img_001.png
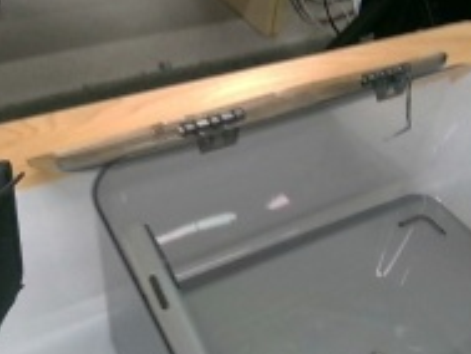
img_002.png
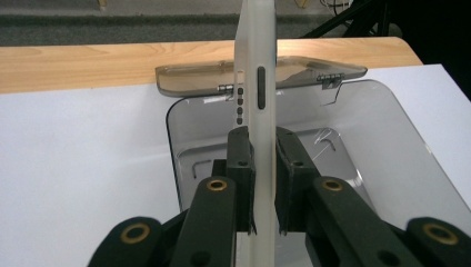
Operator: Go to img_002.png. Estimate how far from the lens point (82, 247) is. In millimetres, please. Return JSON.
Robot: {"result_mm": 220}
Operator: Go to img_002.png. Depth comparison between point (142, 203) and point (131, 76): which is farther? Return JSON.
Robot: {"result": "point (131, 76)"}
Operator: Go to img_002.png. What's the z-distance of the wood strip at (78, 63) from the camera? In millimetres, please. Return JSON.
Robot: {"result_mm": 335}
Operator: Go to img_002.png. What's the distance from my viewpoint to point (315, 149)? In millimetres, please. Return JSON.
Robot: {"result_mm": 316}
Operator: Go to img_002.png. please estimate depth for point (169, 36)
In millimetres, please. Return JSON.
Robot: {"result_mm": 1242}
